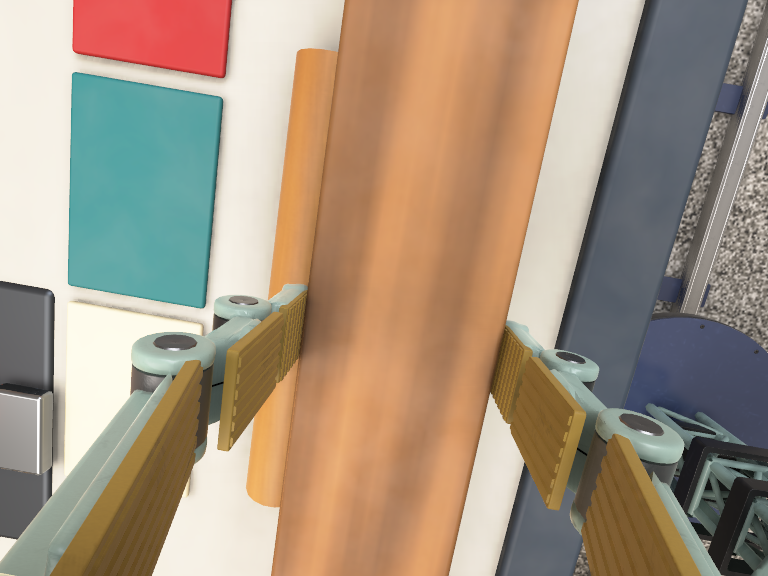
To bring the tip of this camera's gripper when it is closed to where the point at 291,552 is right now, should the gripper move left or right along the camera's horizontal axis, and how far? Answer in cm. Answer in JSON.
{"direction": "left", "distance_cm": 5.4}

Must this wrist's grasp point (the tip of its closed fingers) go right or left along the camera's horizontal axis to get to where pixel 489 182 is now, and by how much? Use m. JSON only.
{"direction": "right", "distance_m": 0.037}

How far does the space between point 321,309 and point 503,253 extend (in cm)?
8.3

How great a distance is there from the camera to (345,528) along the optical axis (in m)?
0.225

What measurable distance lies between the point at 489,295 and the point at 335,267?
6.8 cm

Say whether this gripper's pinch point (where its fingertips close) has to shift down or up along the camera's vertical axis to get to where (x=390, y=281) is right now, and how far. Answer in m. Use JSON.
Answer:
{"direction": "up", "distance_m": 0.030}

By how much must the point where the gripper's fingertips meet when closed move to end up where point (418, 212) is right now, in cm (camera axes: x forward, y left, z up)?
(-0.6, -0.8, 5.9)

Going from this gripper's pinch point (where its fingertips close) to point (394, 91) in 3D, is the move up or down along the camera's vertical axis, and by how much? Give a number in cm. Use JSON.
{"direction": "up", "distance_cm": 10.7}

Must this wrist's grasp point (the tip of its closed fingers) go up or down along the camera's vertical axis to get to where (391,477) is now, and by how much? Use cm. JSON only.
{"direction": "down", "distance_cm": 6.4}

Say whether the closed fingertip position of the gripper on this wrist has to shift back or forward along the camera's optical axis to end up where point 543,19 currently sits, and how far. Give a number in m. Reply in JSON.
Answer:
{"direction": "back", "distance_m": 0.025}

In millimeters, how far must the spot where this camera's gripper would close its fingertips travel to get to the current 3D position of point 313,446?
66

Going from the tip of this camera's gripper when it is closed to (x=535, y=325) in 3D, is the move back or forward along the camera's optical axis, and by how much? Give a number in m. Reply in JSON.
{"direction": "forward", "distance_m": 0.089}

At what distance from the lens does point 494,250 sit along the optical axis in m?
0.192

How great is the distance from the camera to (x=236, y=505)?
324mm

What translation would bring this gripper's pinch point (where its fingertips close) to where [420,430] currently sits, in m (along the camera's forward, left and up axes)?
(0.013, -0.010, -0.039)

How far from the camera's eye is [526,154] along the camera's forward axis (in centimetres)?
18.4

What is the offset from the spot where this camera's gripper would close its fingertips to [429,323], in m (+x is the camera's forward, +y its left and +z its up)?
(0.003, -0.013, 0.012)

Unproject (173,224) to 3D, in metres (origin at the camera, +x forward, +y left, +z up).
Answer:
(0.279, 0.130, 0.039)

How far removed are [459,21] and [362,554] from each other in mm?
246

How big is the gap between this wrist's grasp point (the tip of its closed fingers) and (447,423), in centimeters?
4.3
